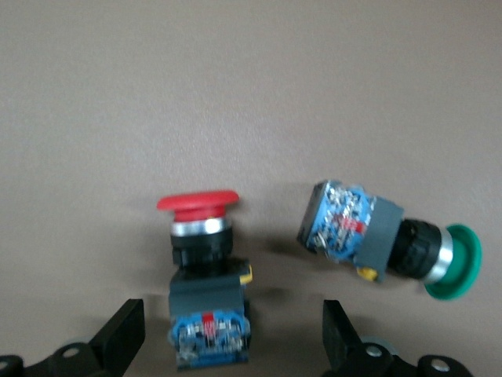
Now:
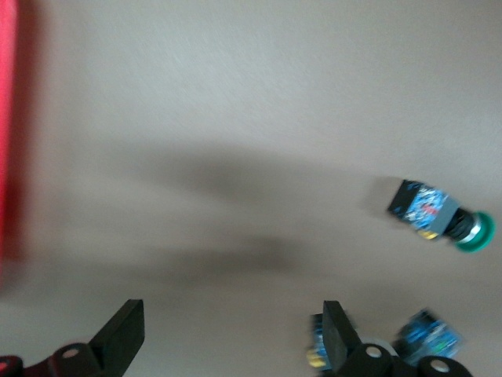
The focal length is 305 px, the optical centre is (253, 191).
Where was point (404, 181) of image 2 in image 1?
[313, 188]
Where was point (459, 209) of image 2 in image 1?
[406, 220]
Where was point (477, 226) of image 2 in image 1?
[446, 247]
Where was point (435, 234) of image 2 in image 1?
[374, 269]
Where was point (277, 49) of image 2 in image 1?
[89, 16]
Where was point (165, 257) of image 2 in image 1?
out of view
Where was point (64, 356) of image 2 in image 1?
on the gripper
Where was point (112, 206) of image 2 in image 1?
out of view
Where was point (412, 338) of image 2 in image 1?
out of view
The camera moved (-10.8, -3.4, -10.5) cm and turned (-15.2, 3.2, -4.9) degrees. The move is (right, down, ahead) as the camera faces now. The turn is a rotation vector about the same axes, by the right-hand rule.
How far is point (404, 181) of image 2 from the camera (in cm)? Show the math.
Match in image 1: (313, 188)
Lens distortion: small
With the camera's turn undone = (313, 188) rotated by (15.2, -3.2, 4.9) degrees = (301, 110)
Shift in x = 301 - 404 = -103 px
Pixels from centre = 301 - 253 = 48 px
Depth = (focal length · move right - pixels from centre · move ahead) / shift = (305 · (-10.8) - 48 · (-10.5)) / (-103) = (-3294 - (-504)) / (-103) = -2790 / (-103) = 27.1 cm
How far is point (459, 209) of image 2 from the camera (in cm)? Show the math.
Match in image 1: (406, 220)
Lens distortion: small
With the camera's turn undone = (406, 220) rotated by (15.2, -3.2, 4.9) degrees = (386, 151)
Shift in x = 386 - 459 = -73 px
Pixels from centre = 386 - 253 = 133 px
Depth = (focal length · move right - pixels from centre · move ahead) / shift = (305 · (-10.8) - 133 · (-10.5)) / (-73) = (-3294 - (-1396.5)) / (-73) = -1897.5 / (-73) = 26.0 cm
